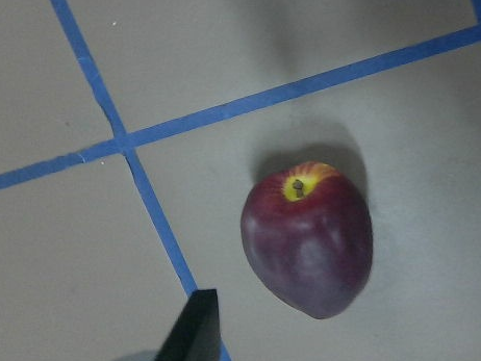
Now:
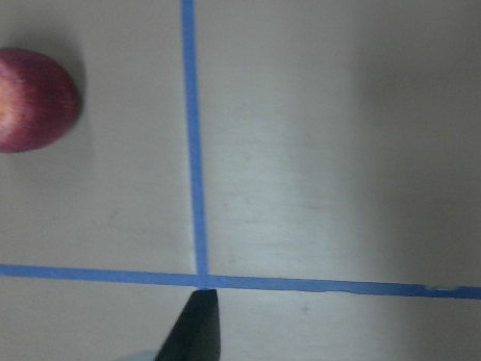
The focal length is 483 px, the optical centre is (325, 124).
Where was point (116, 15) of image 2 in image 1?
out of view
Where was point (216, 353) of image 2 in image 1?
on the gripper
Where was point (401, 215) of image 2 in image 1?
out of view
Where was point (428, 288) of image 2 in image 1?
out of view
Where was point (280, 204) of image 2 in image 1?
out of view
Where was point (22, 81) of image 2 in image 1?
out of view
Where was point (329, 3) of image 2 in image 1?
out of view
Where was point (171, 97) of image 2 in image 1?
out of view
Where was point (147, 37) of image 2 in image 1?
out of view
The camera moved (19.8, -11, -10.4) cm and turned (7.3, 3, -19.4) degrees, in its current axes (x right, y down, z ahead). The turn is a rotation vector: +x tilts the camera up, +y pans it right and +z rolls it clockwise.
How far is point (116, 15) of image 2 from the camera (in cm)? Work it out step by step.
In image 1: out of view, so can't triangulate
Depth by eye ≈ 36.1 cm
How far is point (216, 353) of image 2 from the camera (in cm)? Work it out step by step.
In image 1: it moves with the camera, so can't triangulate
Depth by eye ≈ 14.2 cm
